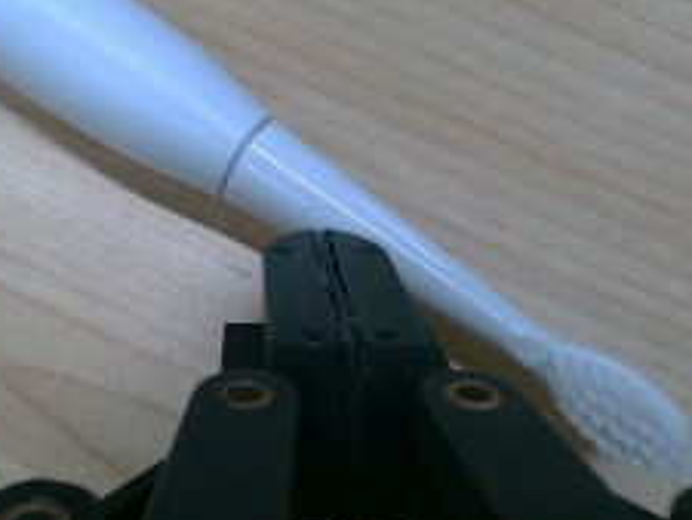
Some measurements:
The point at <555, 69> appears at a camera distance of 13.8 centimeters.
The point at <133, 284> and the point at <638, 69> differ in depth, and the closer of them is the point at <133, 284>.
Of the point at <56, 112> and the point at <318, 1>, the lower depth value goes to the point at <56, 112>.
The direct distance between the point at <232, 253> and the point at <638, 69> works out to 9.0 centimeters.
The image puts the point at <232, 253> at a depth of 11.9 centimeters.
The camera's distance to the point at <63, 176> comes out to 11.8 centimeters.
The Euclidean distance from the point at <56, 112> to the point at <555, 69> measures 9.7 centimeters.
